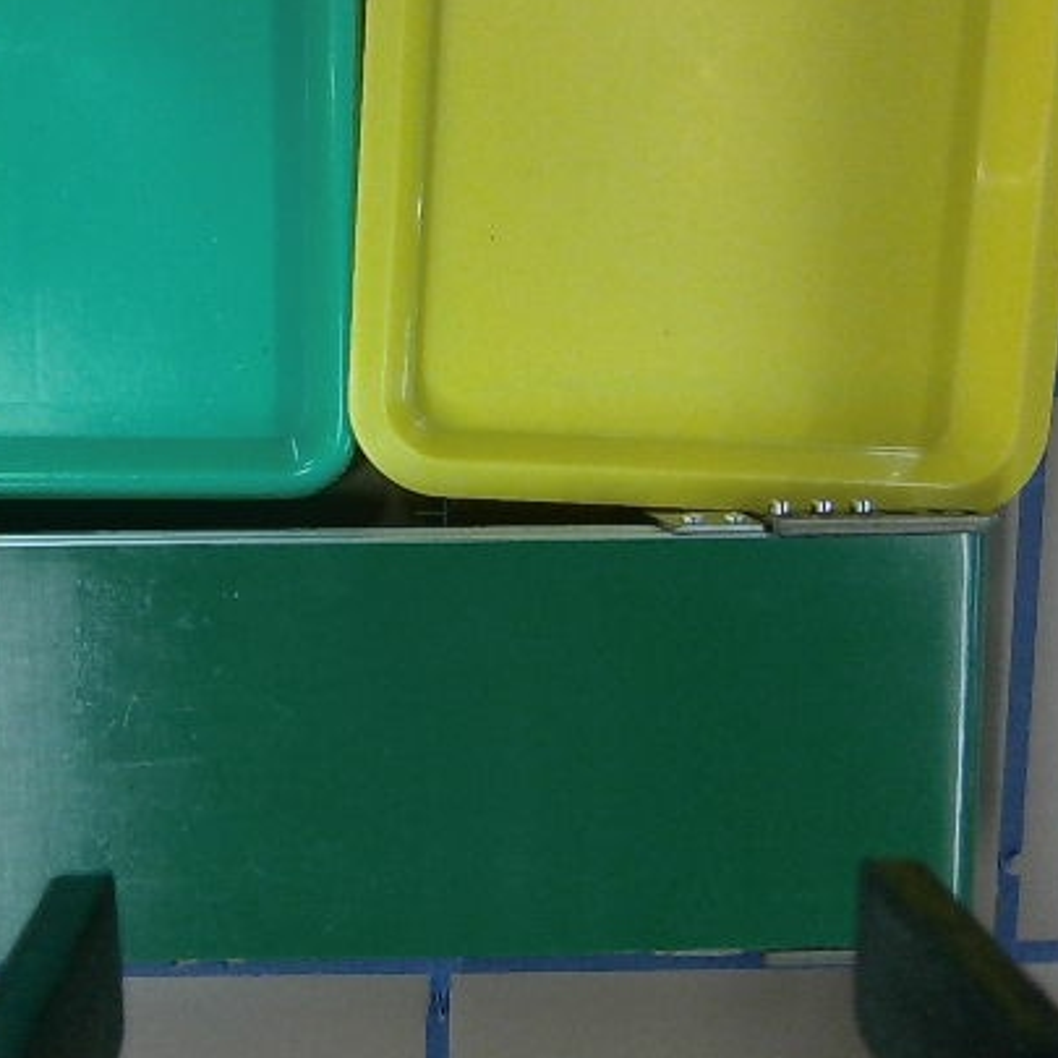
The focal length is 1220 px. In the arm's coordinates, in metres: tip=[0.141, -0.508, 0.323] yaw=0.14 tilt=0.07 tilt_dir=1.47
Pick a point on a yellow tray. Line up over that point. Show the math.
Yellow tray: at (414, 220)
Going straight down, the gripper lands at: (415, 592)
Offset right in the image: about 0.005 m
Offset up in the image: about 0.135 m
Image right, in the arm's axes = (cos(yaw), sin(yaw)) = (cos(0.14), sin(0.14)) = (0.990, 0.140)
Image up, in the arm's axes = (-sin(yaw), cos(yaw)) = (-0.140, 0.990)
Move = offset right * image right + offset up * image up = 0.005 * (0.990, 0.140) + 0.135 * (-0.140, 0.990) = (-0.014, 0.134) m
Target = tip + move = (0.141, -0.508) + (-0.014, 0.134) = (0.127, -0.374) m
Distance to move = sqrt((-0.014)^2 + 0.134^2) = 0.135 m
Lined up already (within 0.02 m)? 0.135 >= 0.02, so no
